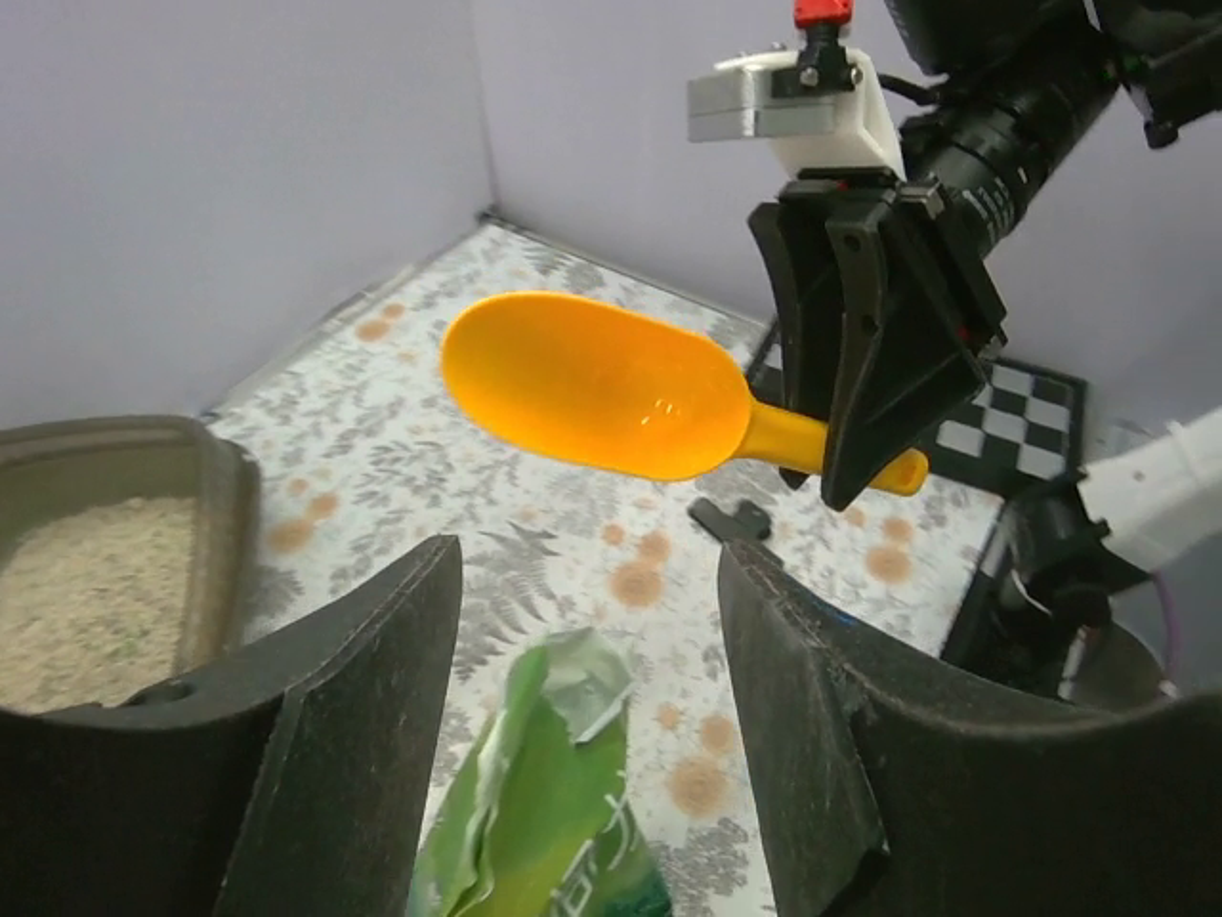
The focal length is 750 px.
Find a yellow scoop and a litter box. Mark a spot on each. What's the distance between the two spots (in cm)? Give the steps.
Yellow scoop: at (579, 381), depth: about 27.7 cm
Litter box: at (62, 469), depth: about 64.8 cm
Offset in the image plane: about 46.3 cm
Depth offset = 64.8 - 27.7 = 37.1 cm
Distance = sqrt(offset in the image plane^2 + depth offset^2) = sqrt(46.3^2 + 37.1^2) = 59.3 cm
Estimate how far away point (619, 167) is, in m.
0.89
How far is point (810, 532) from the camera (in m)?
0.67
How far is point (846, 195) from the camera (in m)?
0.28
